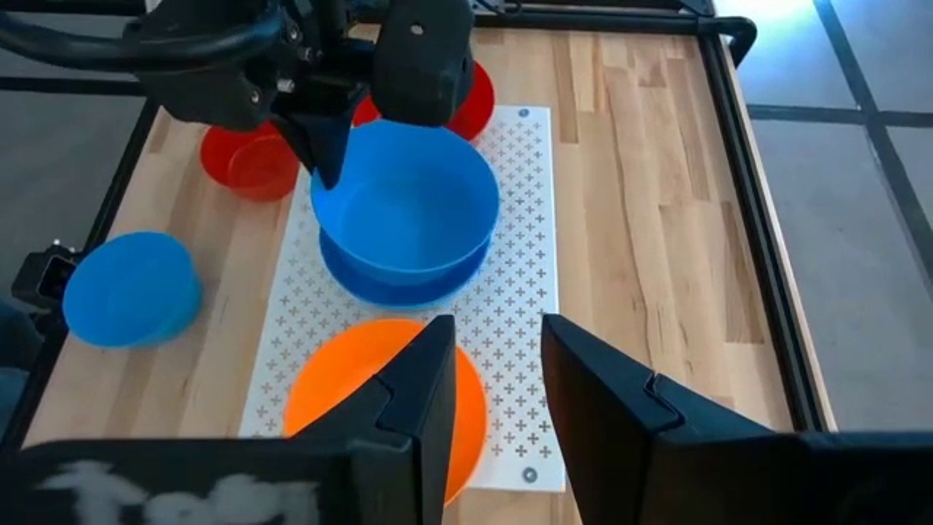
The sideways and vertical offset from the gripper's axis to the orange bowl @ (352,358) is 83 mm to the left and 109 mm down.
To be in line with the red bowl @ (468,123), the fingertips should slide 8 mm to the left.
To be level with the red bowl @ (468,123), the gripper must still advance 313 mm.
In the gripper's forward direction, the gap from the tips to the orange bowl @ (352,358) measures 166 mm.
